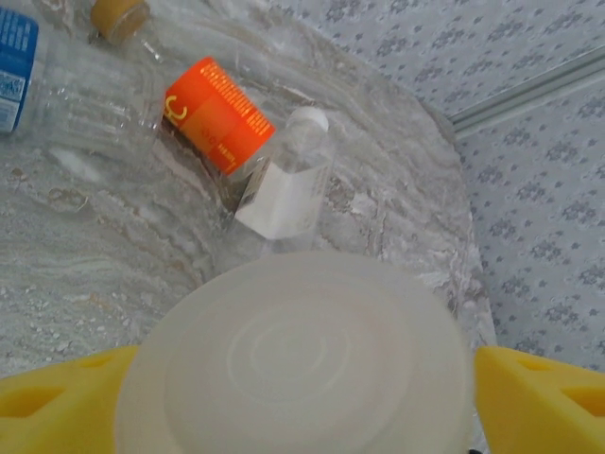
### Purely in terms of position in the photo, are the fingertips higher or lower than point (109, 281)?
Lower.

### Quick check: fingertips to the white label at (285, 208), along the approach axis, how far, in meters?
0.222 m.

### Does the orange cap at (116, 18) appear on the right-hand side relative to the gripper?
Nope.

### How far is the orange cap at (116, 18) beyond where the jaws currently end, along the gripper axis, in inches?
8.9 in.

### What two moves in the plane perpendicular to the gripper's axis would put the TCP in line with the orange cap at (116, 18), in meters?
0.138 m to the left and 0.093 m up.

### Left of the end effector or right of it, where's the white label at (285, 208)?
Left.

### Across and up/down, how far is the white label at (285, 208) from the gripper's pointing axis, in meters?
0.023 m to the left and 0.050 m down.

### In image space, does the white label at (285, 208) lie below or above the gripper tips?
Above.

